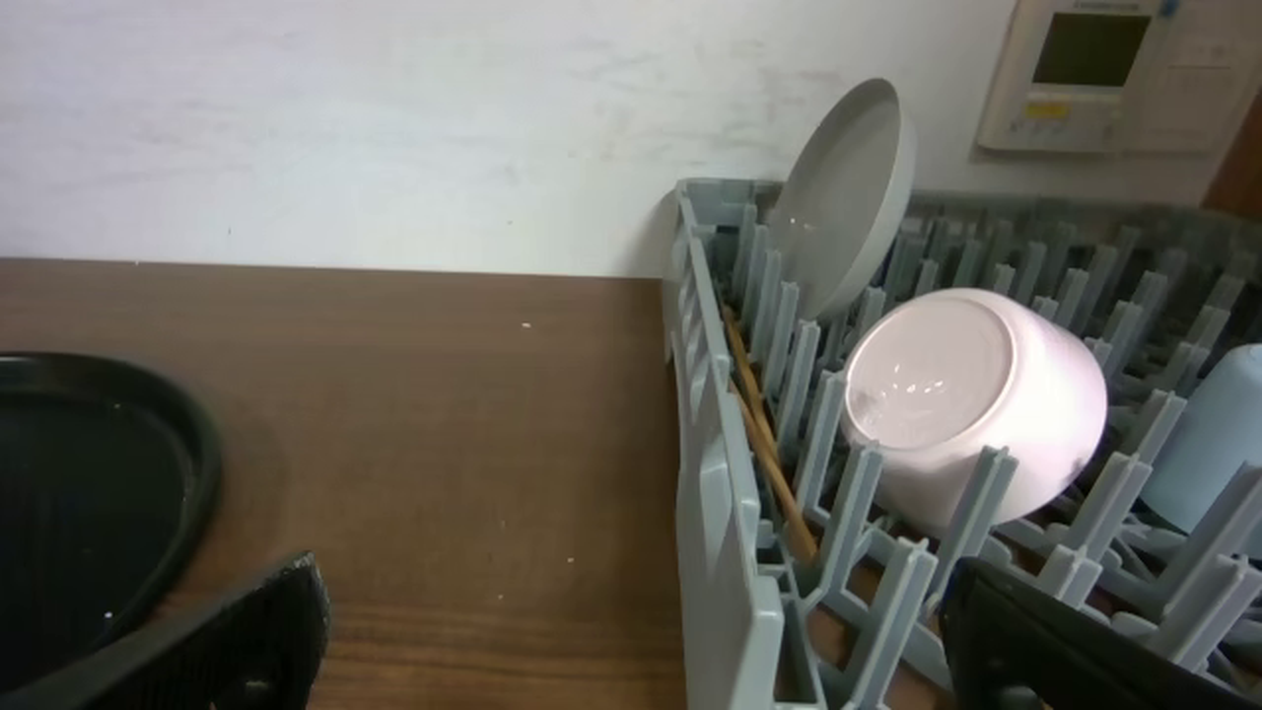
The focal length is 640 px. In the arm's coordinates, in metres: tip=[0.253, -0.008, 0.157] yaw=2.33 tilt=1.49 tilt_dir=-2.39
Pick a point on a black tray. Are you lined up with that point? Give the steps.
Black tray: pixel (111, 456)
Going straight down, the gripper lands: below the image
Gap right in the image ≈ -0.288 m
Gap up in the image ≈ 0.218 m
Image right, in the arm's axes = (cos(yaw), sin(yaw)) = (cos(2.33), sin(2.33)) = (-0.688, 0.725)
Image up, in the arm's axes = (-sin(yaw), cos(yaw)) = (-0.725, -0.688)
Move = gap right · image right + gap up · image up = -0.288 · (-0.688, 0.725) + 0.218 · (-0.725, -0.688) = (0.040, -0.359) m
Goal = tip + move = (0.253, -0.008) + (0.040, -0.359) = (0.293, -0.367) m
Distance to move = √(0.040² + (-0.359)²) = 0.361 m
Lined up (within 0.02 m)? 0.361 ≥ 0.02, so no
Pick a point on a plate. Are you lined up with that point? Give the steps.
Plate: pixel (848, 186)
Going straight down, the gripper lands: below the image
Gap right in the image ≈ 0.146 m
Gap up in the image ≈ 0.356 m
Image right, in the arm's axes = (cos(yaw), sin(yaw)) = (cos(2.33), sin(2.33)) = (-0.688, 0.725)
Image up, in the arm's axes = (-sin(yaw), cos(yaw)) = (-0.725, -0.688)
Move = gap right · image right + gap up · image up = 0.146 · (-0.688, 0.725) + 0.356 · (-0.725, -0.688) = (-0.359, -0.139) m
Goal = tip + move = (0.253, -0.008) + (-0.359, -0.139) = (-0.106, -0.147) m
Distance to move = √((-0.359)² + (-0.139)²) = 0.385 m
Lined up (within 0.02 m)? 0.385 ≥ 0.02, so no
